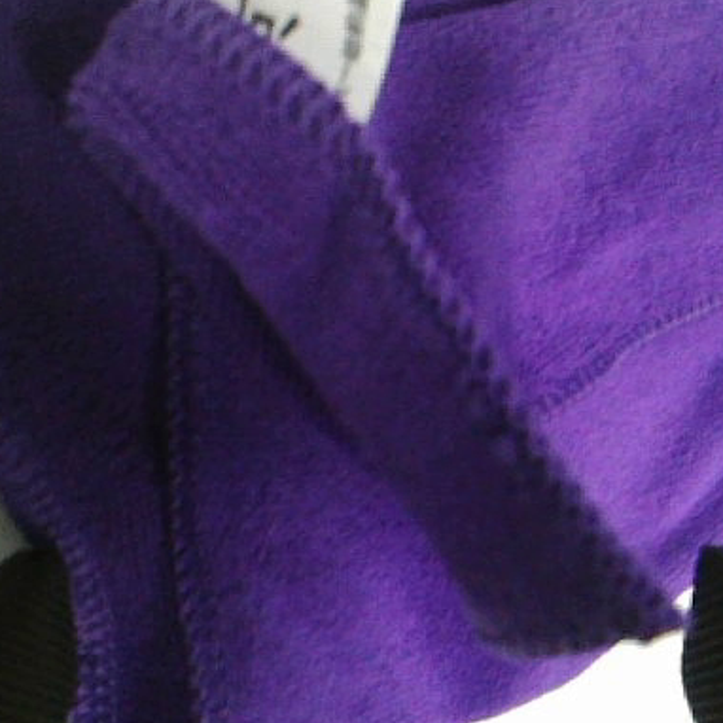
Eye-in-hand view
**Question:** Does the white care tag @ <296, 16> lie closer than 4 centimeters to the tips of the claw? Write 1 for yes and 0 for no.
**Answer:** 0

